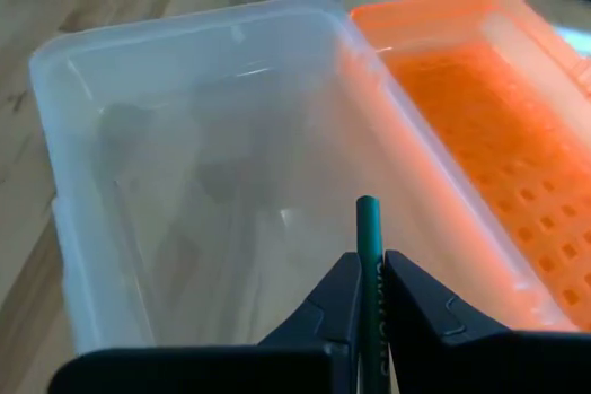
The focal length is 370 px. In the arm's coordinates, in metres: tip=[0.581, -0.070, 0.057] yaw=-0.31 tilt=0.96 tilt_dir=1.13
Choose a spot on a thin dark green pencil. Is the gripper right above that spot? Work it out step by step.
Thin dark green pencil: pixel (368, 244)
Spot straight below the gripper: (370, 266)
Error right in the picture ≈ -0.003 m
Error up in the picture ≈ 0.001 m
Picture right, in the arm's axes = (cos(yaw), sin(yaw)) = (cos(-0.31), sin(-0.31)) = (0.952, -0.305)
Picture up, in the arm's axes = (-sin(yaw), cos(yaw)) = (0.305, 0.952)
Move = error right * picture right + error up * picture up = -0.003 * (0.952, -0.305) + 0.001 * (0.305, 0.952) = (-0.003, 0.002) m
Goal = tip + move = (0.581, -0.070) + (-0.003, 0.002) = (0.578, -0.068) m
Length of the move = sqrt((-0.003)^2 + 0.002^2) = 0.004 m
Lined up (within 0.02 m)? 0.004 < 0.02, so yes
